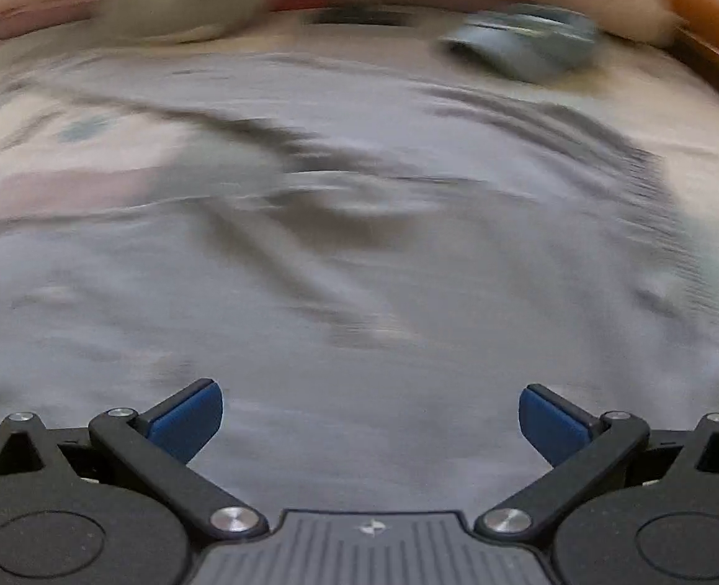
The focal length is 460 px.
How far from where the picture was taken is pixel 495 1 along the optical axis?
0.686 meters

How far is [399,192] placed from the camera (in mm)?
278

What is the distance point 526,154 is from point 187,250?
253 mm

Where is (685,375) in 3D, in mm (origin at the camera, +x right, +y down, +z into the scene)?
(155, 41, 179)

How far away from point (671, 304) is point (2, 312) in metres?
0.369

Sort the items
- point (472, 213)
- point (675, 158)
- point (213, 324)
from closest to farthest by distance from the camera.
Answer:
point (213, 324)
point (472, 213)
point (675, 158)

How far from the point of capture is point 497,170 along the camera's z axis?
30.7 cm

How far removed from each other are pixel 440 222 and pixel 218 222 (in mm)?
128

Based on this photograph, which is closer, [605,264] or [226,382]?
[226,382]

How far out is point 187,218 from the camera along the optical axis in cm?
26.2

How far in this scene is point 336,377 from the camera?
0.632ft

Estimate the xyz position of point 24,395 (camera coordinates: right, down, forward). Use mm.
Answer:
(-160, 50, 175)

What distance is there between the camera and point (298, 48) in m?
0.518

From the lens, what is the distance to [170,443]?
9.9 cm

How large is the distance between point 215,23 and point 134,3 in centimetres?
16.1

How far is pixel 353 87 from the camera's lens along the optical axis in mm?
415

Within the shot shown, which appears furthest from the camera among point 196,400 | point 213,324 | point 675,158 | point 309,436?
point 675,158

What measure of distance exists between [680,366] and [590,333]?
5.0cm

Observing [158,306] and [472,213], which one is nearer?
[158,306]

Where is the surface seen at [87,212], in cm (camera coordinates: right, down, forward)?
(-18.3, -5.2, 27.1)

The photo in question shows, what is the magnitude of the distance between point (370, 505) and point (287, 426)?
0.150 feet

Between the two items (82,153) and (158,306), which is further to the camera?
(82,153)

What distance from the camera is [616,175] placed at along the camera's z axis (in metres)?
0.305
